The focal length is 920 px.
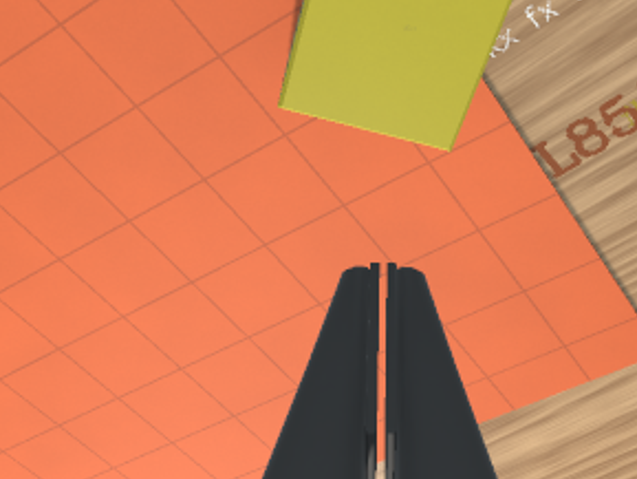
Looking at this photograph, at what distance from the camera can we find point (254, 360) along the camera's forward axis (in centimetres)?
24.7

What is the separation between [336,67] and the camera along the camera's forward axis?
6.55 inches

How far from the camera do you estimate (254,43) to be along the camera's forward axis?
18.6 centimetres

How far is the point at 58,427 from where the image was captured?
0.888ft

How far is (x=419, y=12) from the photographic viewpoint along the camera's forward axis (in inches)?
6.22
